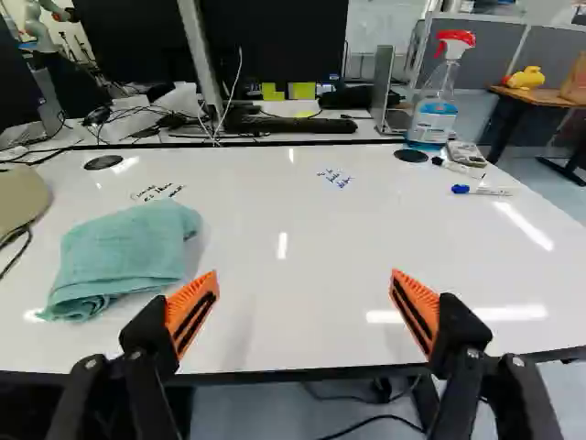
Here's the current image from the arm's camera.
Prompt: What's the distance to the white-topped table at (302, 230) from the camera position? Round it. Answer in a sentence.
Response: The camera sees the white-topped table at (302, 230) at a depth of 36 centimeters.

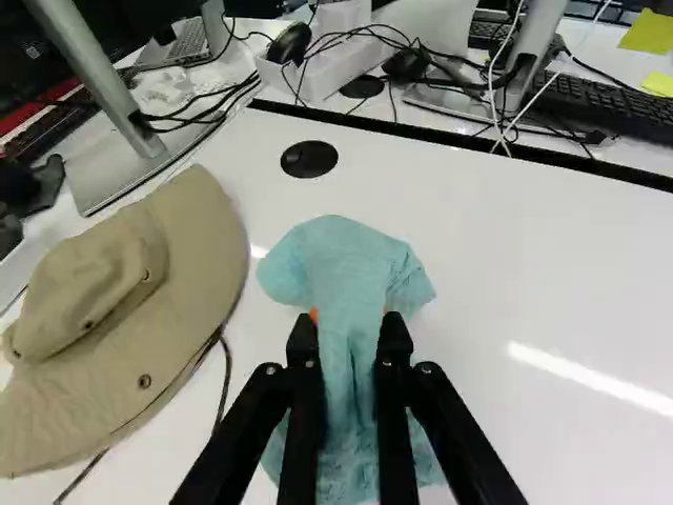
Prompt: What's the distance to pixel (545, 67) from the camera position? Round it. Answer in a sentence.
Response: The camera sees pixel (545, 67) at a depth of 43 centimeters.

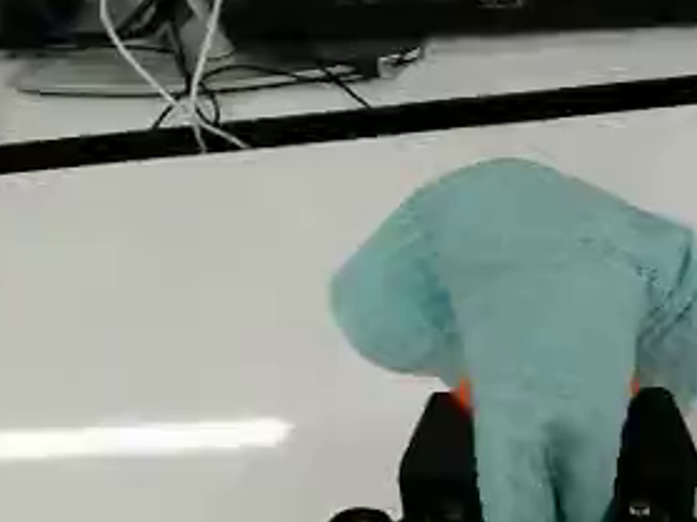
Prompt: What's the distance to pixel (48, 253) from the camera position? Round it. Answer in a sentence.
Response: The camera sees pixel (48, 253) at a depth of 46 centimeters.

